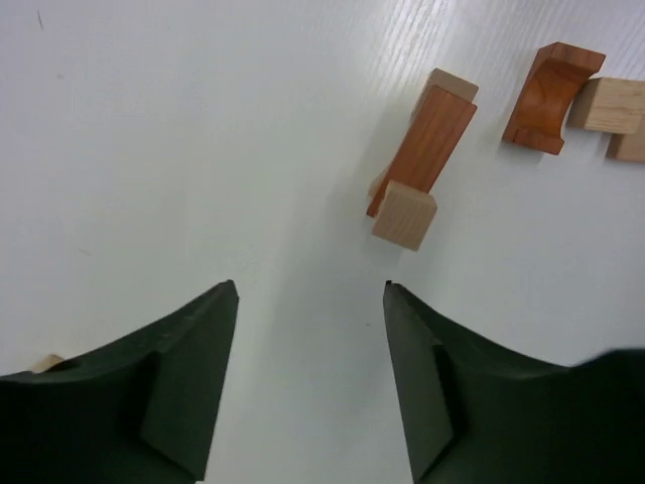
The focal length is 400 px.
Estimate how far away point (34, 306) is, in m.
0.397
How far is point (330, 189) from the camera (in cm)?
30.5
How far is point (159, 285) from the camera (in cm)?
36.3
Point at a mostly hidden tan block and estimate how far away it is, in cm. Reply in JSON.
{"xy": [610, 103], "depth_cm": 23.0}
